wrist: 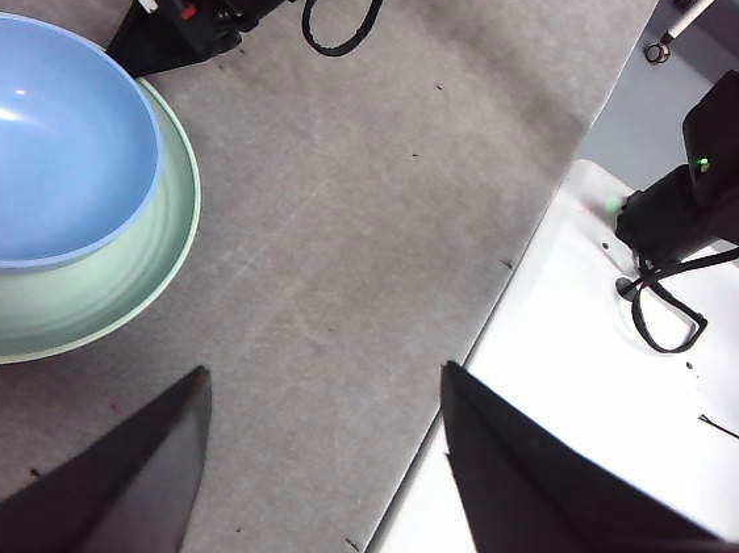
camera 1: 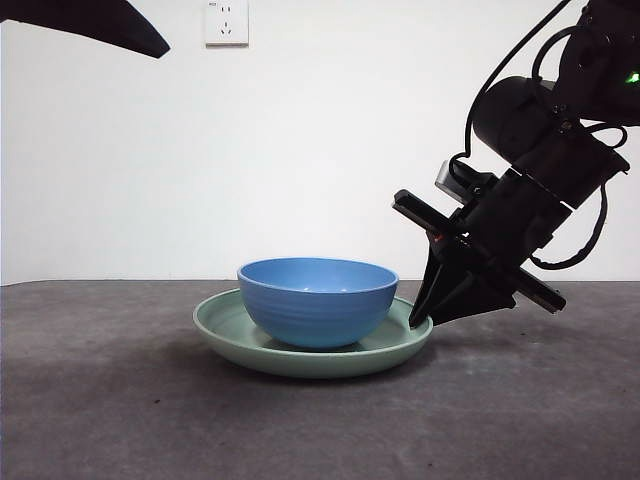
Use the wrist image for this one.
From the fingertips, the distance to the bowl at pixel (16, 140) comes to 0.256 m.
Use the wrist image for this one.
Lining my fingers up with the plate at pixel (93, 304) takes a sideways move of 0.114 m left.
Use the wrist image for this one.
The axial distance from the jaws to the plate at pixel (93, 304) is 0.156 m.
